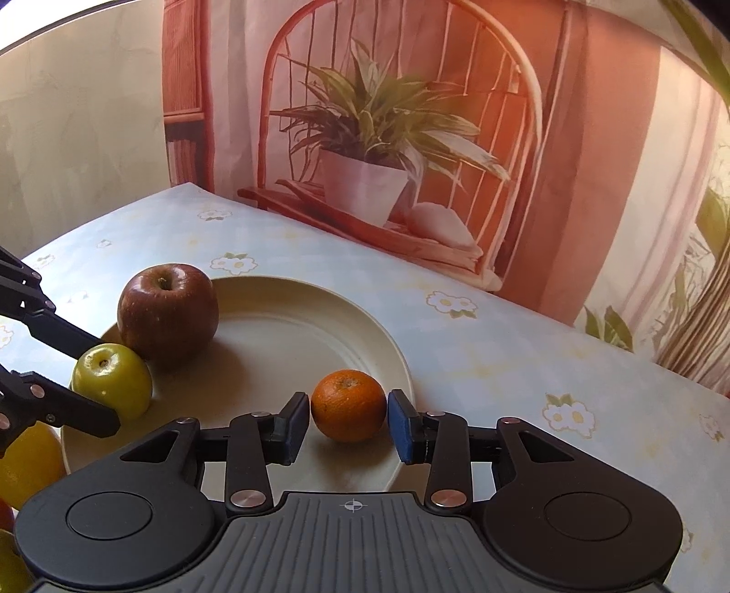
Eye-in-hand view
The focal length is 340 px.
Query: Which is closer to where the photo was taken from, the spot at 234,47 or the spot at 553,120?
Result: The spot at 553,120
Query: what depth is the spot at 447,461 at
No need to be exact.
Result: 7 centimeters
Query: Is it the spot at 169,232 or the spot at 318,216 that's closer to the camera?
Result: The spot at 169,232
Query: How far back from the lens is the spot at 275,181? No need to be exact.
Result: 52 centimeters
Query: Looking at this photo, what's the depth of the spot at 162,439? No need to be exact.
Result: 8 centimeters
